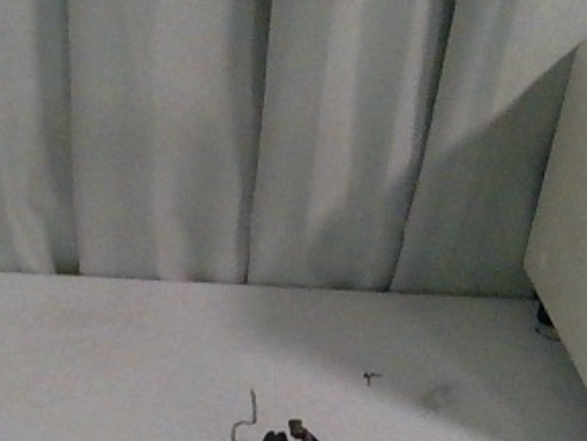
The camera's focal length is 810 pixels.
farther one between point (x=228, y=399) and point (x=53, y=287)	point (x=53, y=287)
point (x=358, y=122) distance from lens (centimeters)	57.7
dist point (x=228, y=399) to point (x=53, y=287) (centimeters)	17.9
viewer distance to point (x=309, y=234) (centimeters)	62.2
